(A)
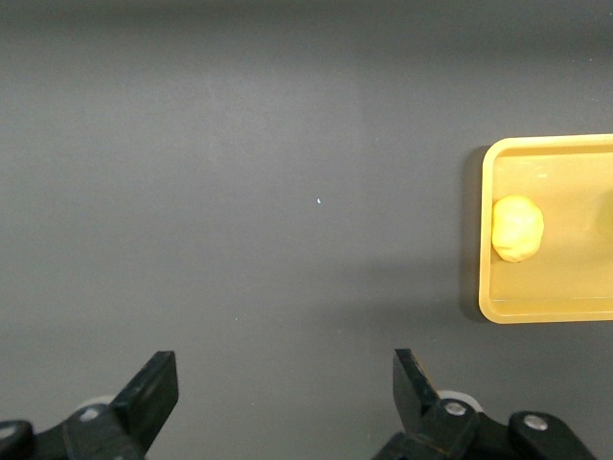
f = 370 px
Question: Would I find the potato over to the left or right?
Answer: right

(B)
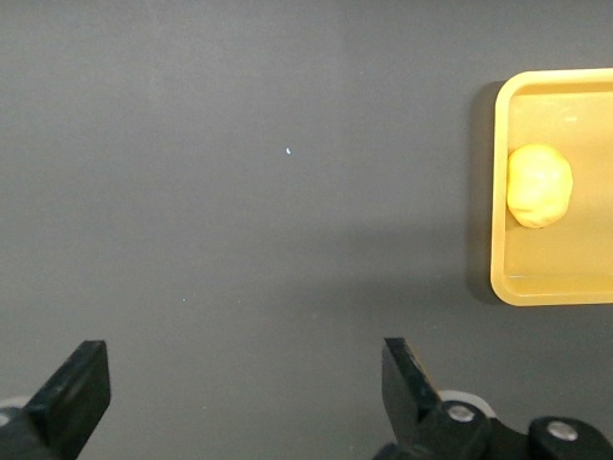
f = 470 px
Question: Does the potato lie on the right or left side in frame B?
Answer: right

